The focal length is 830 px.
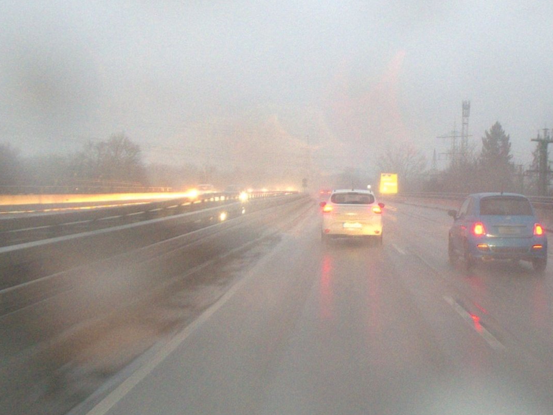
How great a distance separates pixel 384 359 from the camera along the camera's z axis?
7570 mm

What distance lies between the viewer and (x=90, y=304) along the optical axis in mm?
9718

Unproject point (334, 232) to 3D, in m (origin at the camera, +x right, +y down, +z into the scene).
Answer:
(1.53, 0.63, 22.00)

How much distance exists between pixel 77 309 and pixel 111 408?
3381 millimetres

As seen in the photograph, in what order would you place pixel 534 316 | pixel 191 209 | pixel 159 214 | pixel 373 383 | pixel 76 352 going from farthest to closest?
pixel 191 209 > pixel 159 214 > pixel 534 316 > pixel 76 352 > pixel 373 383

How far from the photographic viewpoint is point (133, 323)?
31.3ft

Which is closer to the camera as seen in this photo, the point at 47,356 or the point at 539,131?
the point at 47,356

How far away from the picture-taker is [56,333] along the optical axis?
8205 millimetres

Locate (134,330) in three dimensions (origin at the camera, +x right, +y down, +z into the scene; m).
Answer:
(-1.53, 1.26, 9.22)

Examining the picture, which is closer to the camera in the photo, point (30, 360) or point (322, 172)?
point (30, 360)

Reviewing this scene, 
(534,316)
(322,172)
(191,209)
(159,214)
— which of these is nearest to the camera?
(534,316)

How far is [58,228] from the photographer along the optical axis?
12722 mm

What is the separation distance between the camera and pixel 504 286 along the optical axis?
1502 cm

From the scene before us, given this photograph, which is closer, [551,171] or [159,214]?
[551,171]

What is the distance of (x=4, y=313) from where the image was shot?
23.2ft

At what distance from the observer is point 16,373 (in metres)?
6.81

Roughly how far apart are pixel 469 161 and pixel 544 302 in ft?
9.33

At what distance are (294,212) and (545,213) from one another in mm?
8439

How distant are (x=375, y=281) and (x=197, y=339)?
1338 centimetres

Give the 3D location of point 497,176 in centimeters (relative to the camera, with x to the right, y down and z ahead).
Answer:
(410, -55, 1513)

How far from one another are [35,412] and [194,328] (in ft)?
11.5

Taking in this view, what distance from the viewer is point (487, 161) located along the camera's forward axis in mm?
15102

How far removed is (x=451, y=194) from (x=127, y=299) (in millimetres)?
7019
